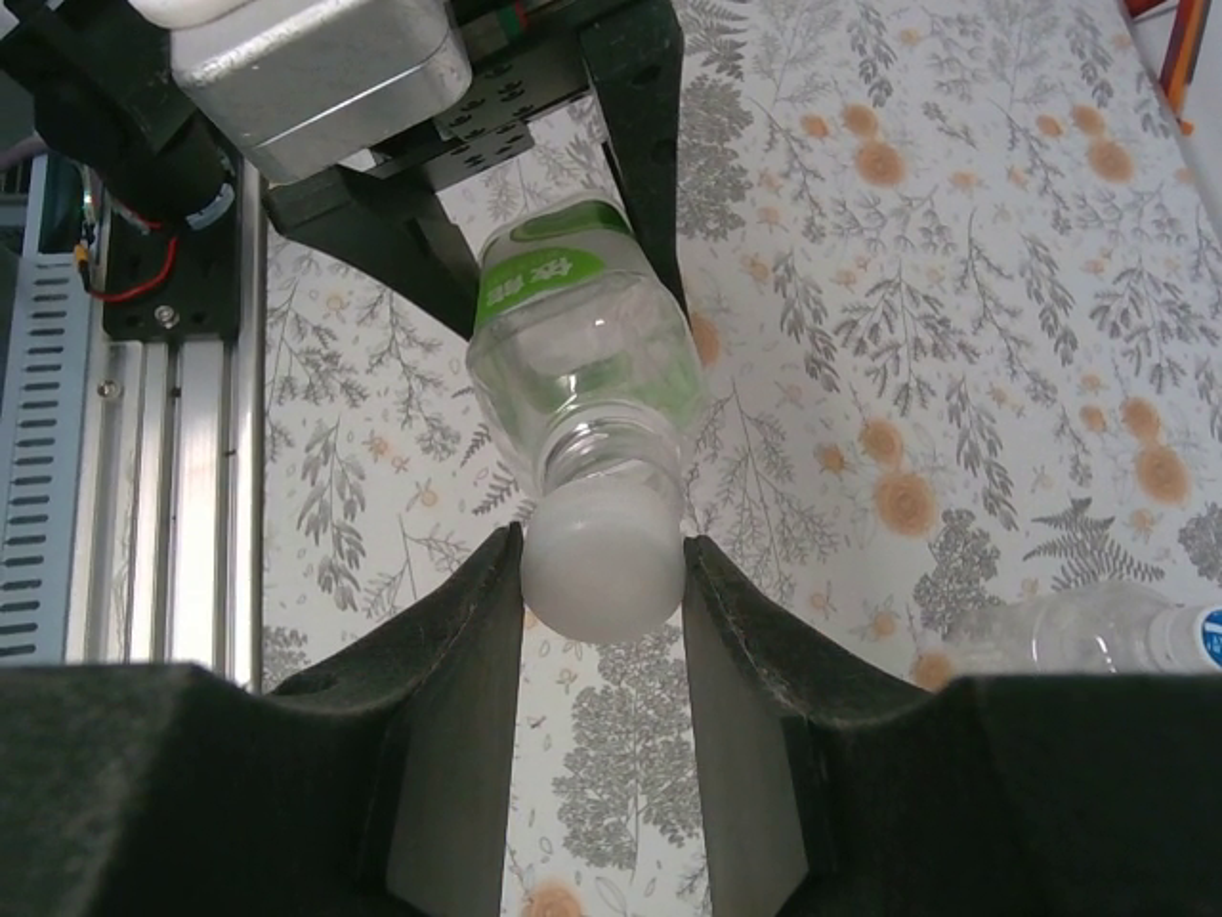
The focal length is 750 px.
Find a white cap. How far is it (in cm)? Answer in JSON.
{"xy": [604, 568], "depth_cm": 14.1}
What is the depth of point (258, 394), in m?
0.431
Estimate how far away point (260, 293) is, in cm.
45.1
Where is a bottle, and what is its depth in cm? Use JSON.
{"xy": [583, 363], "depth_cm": 18.3}
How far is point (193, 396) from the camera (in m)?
0.423
